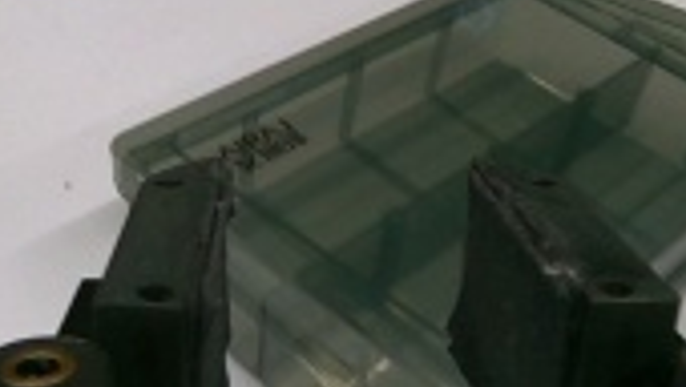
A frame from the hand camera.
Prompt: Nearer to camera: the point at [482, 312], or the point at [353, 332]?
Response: the point at [482, 312]

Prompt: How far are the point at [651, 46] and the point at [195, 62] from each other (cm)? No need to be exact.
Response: 18 centimeters

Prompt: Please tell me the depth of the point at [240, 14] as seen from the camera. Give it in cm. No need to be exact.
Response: 39 centimeters

